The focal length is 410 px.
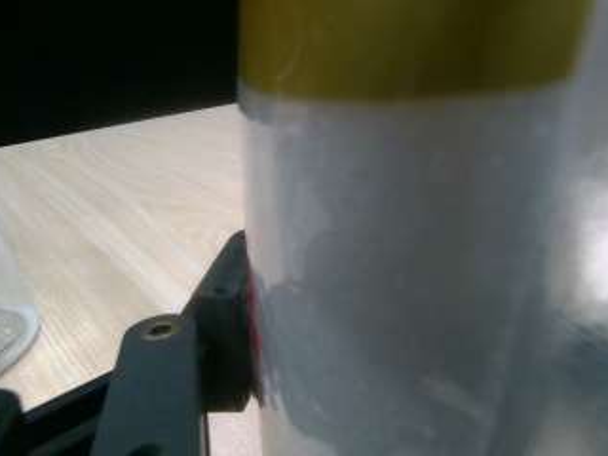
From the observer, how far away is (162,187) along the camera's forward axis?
0.370m

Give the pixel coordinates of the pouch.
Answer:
(403,265)

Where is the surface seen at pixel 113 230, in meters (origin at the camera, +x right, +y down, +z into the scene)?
(-0.135, 0.002, 0.301)

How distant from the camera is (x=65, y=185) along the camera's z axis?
0.387 m

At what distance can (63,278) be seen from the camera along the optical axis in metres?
0.252

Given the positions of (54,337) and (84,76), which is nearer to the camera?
(54,337)

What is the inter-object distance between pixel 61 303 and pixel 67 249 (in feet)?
0.206

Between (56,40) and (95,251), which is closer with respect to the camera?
(95,251)

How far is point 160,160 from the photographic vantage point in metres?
0.433

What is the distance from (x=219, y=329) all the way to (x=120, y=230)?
0.256 m

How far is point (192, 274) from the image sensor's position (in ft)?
0.807

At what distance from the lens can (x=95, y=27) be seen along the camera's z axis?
1.819 ft

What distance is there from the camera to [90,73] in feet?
1.866

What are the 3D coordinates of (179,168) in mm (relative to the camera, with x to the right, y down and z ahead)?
(-120, -58, 411)

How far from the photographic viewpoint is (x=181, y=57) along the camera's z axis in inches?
24.99

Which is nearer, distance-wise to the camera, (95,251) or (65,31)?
(95,251)

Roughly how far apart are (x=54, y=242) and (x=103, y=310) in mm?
102

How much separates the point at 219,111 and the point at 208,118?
0.042m
